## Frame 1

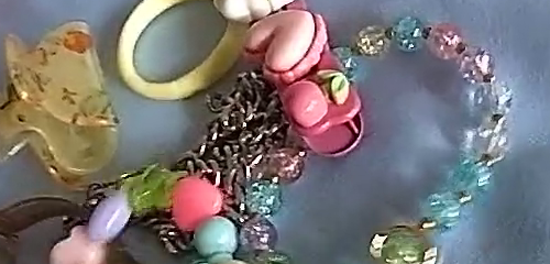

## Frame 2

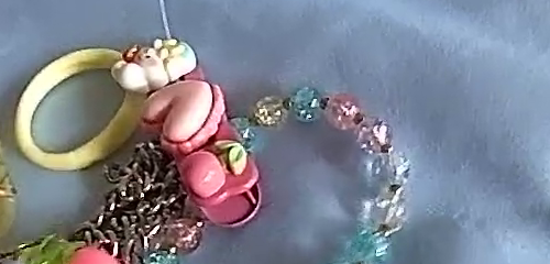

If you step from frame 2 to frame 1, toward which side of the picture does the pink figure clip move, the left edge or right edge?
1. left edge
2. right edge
2. right edge
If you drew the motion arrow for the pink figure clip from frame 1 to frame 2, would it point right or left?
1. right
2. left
2. left
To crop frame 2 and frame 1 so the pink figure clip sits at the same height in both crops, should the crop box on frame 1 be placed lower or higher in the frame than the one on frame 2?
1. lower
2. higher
2. higher
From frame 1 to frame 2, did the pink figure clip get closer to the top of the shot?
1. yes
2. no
2. no
